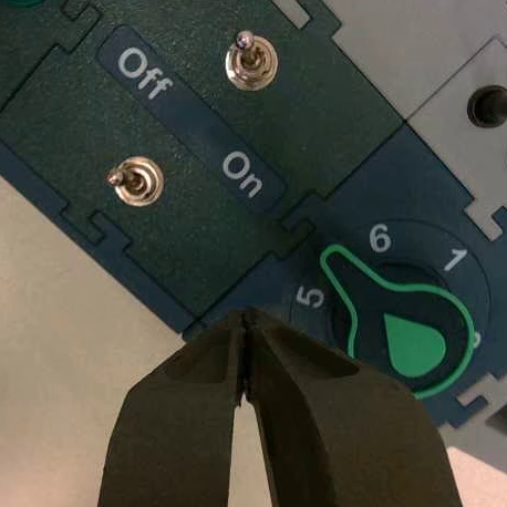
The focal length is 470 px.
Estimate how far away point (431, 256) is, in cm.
16.6
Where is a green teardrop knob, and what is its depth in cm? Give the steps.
Location: (404, 332)
Endpoints: (387, 342), (443, 359)
Size in pixels = √((443 - 387)² + (359 - 342)²) = 59 px
True size ≈ 2.0 cm
Depth = focal length · true size / size in pixels = 470 · 2.0 / 59 = 15.9 cm
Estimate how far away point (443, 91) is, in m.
0.15
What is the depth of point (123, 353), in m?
0.27
